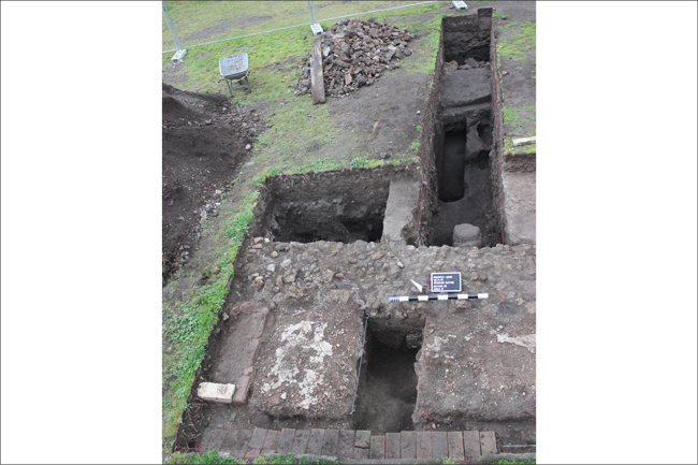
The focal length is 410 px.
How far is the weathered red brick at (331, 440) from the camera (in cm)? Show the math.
Edges: (332, 429), (328, 455)
Physical size ≈ 21.0 cm
Size in the image = √((332 - 328)² + (455 - 429)²) = 26 px
Depth = focal length · physical size / size in the image = 410 · 21.0 / 26 = 331.2 cm
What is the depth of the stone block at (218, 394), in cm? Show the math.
Edges: (196, 390), (234, 394)
Physical size ≈ 33.7 cm
Size in the image = √((234 - 196)² + (394 - 390)²) = 38 px
Depth = focal length · physical size / size in the image = 410 · 33.7 / 38 = 363.6 cm
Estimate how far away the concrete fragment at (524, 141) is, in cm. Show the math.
Edges: (512, 142), (536, 140)
Physical size ≈ 35.0 cm
Size in the image = √((536 - 512)² + (142 - 140)²) = 24 px
Depth = focal length · physical size / size in the image = 410 · 35.0 / 24 = 597.9 cm
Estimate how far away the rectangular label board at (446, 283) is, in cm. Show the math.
Edges: (429, 282), (461, 282)
Physical size ≈ 32.3 cm
Size in the image = 461 - 429 = 32 px
Depth = focal length · physical size / size in the image = 410 · 32.3 / 32 = 413.8 cm
